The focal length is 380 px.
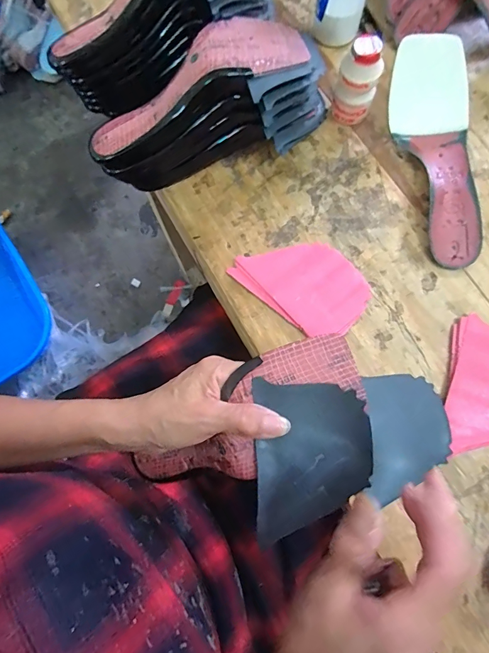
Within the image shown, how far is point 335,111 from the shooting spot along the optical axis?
45.9cm

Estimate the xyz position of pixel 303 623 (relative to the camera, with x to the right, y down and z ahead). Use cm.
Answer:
(3.4, 17.1, 21.9)

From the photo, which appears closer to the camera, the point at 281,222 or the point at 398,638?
the point at 398,638

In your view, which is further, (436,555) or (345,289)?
(345,289)

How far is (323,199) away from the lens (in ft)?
1.445

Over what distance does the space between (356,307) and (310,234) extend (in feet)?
0.327

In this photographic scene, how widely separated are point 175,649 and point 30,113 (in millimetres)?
1589

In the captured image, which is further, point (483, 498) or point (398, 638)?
point (483, 498)

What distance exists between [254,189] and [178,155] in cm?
9.3

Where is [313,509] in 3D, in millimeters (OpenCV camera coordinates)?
(53, 140, 290)

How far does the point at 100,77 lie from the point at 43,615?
18.94 inches

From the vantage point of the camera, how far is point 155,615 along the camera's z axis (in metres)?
0.212

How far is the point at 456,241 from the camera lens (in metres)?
0.413

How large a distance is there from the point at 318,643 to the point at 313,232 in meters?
0.360

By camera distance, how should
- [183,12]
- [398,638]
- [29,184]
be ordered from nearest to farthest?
[398,638] < [183,12] < [29,184]

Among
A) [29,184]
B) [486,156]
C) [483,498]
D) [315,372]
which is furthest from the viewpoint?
[29,184]

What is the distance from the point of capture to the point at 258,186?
17.57 inches

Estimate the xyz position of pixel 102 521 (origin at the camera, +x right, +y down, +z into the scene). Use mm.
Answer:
(-88, 122, 237)

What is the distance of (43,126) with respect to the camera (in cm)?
127.3

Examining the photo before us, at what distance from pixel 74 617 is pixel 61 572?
0.067 feet

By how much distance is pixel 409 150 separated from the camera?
450mm

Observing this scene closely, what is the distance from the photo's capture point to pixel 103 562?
0.671 feet

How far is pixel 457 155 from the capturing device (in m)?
0.438
